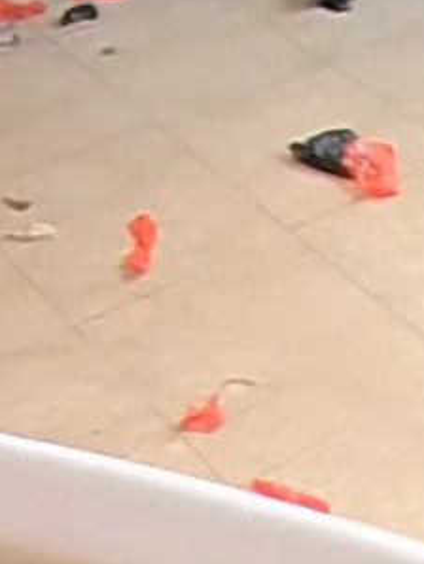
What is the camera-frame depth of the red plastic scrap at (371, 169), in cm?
150.6
